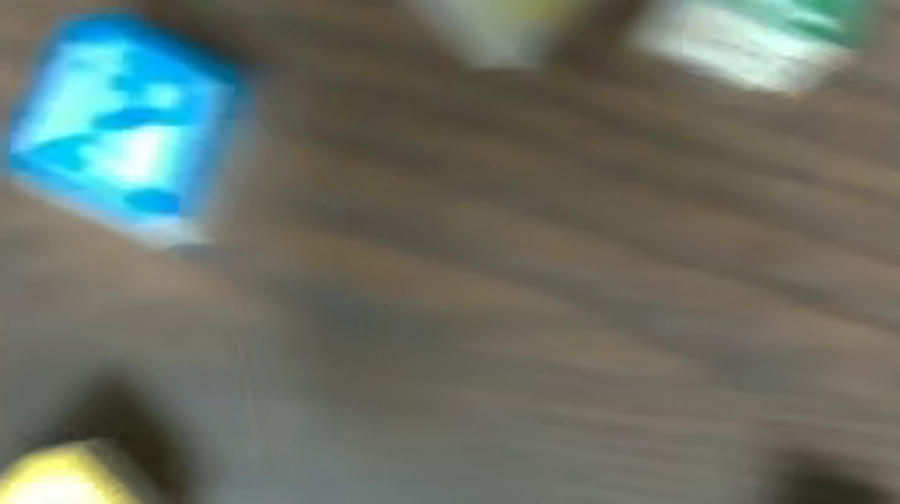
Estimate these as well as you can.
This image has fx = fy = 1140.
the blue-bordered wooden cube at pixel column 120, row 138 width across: 3.5 centimeters
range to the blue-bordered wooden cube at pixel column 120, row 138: 20.1 centimeters
